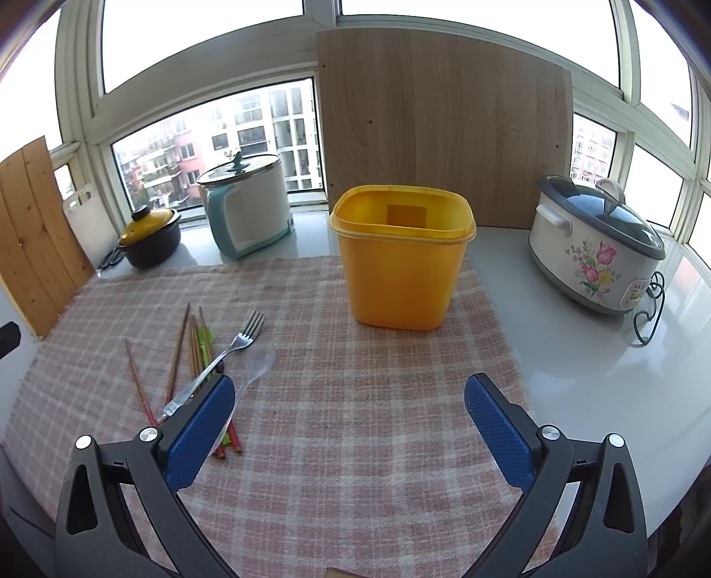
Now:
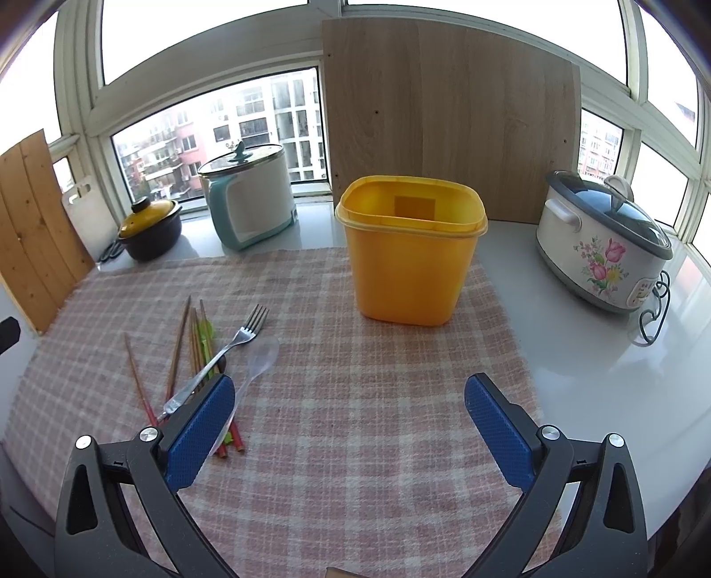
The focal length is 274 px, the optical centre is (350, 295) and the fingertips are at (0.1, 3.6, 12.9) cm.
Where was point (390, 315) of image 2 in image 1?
[383, 320]
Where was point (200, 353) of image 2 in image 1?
[199, 358]
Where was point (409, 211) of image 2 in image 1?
[401, 219]
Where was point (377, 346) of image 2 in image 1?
[370, 350]
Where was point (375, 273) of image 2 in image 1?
[368, 280]
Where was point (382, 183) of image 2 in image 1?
[375, 193]
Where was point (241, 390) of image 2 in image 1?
[238, 393]
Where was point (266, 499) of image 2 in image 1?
[263, 498]
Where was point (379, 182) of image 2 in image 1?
[372, 191]
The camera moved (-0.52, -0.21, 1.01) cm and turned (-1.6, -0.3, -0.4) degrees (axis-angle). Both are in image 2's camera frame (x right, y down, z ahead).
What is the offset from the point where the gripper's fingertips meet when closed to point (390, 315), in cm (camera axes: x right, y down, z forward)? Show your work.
Same point in image 1: (383, 320)
Lens distortion: small
Corrected for the turn = (383, 320) rotated by (1.6, 0.3, 0.4) degrees = (384, 313)
Parallax in x = 384 - 390 = -6 px, too small to triangulate
Estimated depth ≈ 31.1 cm
Right of the camera = (x - centre x) · depth / focal length = (390 - 350) · 31.1 / 274 = 4.5 cm
Down from the camera = (y - centre y) · depth / focal length = (315 - 295) · 31.1 / 274 = 2.3 cm
From the fingertips = (right, down, depth) - fingertips = (4.5, 2.3, 31.1) - (0.1, 3.6, 12.9) = (4.4, -1.3, 18.2) cm
Between the fingers? no
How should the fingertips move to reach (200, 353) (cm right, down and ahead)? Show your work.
Same point in image 1: (199, 358)
Lens distortion: too large to triangulate
Estimated depth ≈ 29.3 cm
Right of the camera ≈ -18.3 cm
Down from the camera ≈ 7.0 cm
From the fingertips = (right, down, depth) - fingertips = (-18.3, 7.0, 29.3) - (0.1, 3.6, 12.9) = (-18.4, 3.4, 16.4) cm
Between the fingers? no
